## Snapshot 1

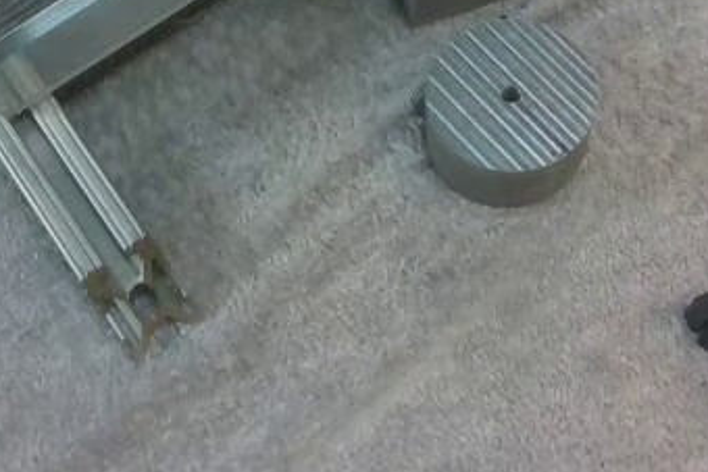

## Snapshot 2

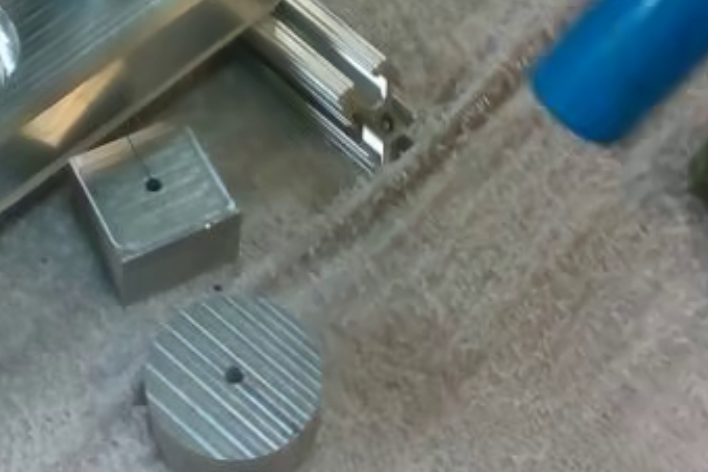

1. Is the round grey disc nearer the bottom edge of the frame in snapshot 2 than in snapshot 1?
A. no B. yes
B.
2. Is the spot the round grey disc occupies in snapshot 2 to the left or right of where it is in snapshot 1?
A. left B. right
A.
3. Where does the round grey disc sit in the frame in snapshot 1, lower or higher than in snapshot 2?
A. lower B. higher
B.
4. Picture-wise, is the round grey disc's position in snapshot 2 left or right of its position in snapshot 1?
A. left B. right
A.
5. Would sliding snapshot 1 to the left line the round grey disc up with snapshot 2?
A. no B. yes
B.
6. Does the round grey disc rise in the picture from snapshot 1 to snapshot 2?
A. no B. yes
A.
